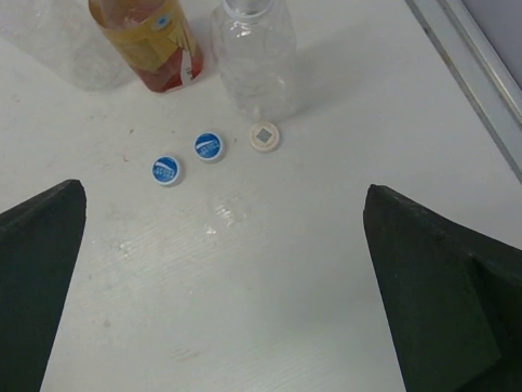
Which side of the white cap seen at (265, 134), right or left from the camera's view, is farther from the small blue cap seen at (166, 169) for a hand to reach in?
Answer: right
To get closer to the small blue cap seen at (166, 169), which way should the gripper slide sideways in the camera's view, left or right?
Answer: left
